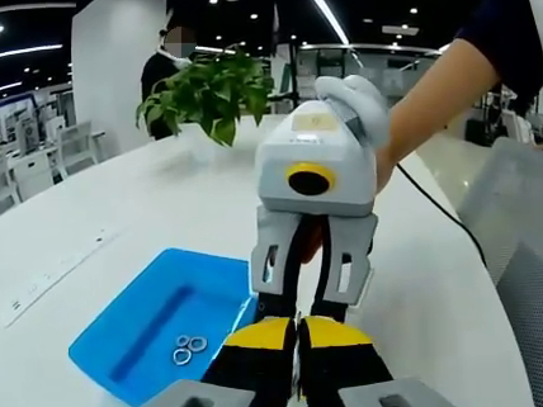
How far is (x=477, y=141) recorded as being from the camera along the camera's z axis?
3.934 m

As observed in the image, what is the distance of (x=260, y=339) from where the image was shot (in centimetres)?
9.2

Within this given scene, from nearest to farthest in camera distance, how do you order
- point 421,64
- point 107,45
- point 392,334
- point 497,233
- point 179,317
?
point 392,334
point 179,317
point 497,233
point 107,45
point 421,64

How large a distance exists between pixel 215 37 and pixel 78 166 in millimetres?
3831

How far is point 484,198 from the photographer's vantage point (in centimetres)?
34.9

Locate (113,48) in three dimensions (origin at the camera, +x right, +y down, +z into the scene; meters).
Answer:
(-1.931, -1.801, 2.387)

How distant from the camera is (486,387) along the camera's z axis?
0.414ft

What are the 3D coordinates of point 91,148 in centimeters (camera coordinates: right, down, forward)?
(-196.3, -56.8, 239.1)

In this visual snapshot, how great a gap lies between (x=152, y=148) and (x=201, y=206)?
2.438 ft

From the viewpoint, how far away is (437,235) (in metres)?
0.346

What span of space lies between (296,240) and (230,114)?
56.8cm

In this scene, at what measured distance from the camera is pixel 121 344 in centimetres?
19.6

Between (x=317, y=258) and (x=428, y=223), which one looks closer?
(x=317, y=258)

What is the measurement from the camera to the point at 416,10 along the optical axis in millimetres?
3568

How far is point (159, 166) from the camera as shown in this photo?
0.799 meters

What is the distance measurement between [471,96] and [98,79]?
3.590 metres

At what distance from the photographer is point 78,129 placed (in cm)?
219.5

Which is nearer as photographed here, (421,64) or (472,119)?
(472,119)

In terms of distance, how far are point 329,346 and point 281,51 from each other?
2.374 meters

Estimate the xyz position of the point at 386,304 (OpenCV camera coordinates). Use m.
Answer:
(0.117, 0.106, 0.245)

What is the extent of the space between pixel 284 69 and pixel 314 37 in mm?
3809

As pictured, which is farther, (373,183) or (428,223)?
(428,223)

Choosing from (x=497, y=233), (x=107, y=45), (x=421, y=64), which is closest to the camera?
(x=497, y=233)
